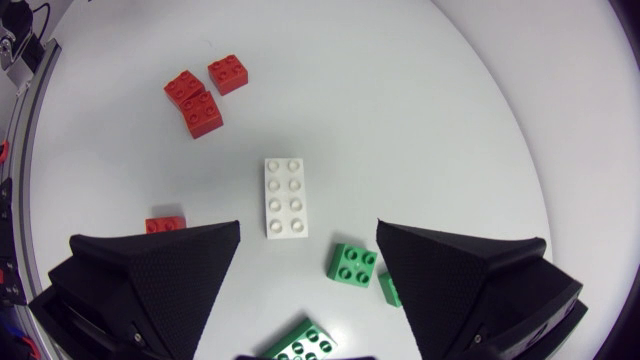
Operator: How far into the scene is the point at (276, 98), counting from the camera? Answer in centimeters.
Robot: It's about 22.1 cm away.
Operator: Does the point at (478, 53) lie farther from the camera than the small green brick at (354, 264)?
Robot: Yes.
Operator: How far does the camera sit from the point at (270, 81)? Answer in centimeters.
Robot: I'd say 22.6 cm.
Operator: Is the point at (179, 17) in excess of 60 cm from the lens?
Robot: No.
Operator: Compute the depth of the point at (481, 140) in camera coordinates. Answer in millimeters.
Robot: The point at (481, 140) sits about 281 mm away.
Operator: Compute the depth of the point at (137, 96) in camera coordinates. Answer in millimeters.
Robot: Somewhere near 188 mm.
